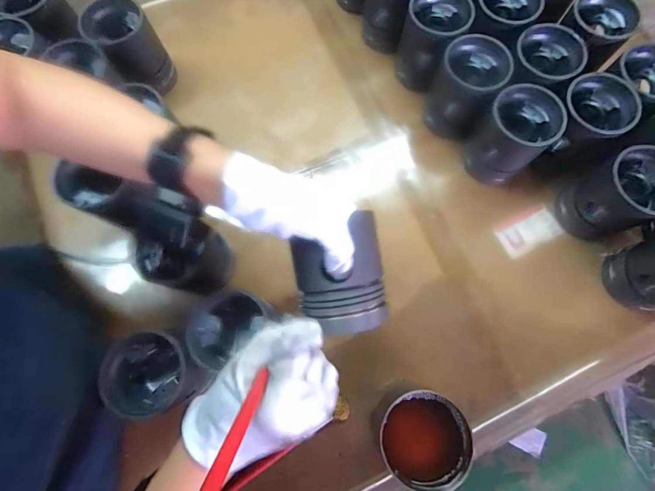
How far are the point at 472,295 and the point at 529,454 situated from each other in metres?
1.12

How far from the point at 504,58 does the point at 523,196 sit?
0.20m

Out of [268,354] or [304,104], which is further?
[304,104]

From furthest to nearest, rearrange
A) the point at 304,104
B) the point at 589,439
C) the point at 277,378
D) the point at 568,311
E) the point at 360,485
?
the point at 589,439 → the point at 304,104 → the point at 568,311 → the point at 360,485 → the point at 277,378

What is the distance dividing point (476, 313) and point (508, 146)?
0.779 ft

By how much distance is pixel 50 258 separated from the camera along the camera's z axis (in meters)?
0.44

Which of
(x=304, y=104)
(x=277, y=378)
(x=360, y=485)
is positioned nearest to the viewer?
(x=277, y=378)

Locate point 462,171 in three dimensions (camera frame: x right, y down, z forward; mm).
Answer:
(208, -114, 503)

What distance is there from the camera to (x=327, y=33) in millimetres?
593

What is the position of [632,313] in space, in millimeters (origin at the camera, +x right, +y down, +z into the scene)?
(429, 96, 461)

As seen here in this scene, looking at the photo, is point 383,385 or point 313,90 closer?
point 383,385

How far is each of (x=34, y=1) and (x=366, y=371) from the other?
75.9 cm

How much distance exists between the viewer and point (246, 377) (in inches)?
9.11

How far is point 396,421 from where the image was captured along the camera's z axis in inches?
16.02

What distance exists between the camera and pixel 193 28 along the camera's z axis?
1.933 ft

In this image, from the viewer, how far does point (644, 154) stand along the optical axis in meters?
0.42

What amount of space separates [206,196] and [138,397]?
0.863 ft

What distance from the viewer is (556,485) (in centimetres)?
122.1

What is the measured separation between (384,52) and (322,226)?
462mm

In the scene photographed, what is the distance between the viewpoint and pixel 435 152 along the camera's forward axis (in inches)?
20.45

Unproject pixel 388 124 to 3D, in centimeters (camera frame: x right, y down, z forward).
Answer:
(10.1, -19.9, 54.0)

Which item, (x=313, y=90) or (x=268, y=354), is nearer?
(x=268, y=354)

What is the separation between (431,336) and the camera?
1.527ft
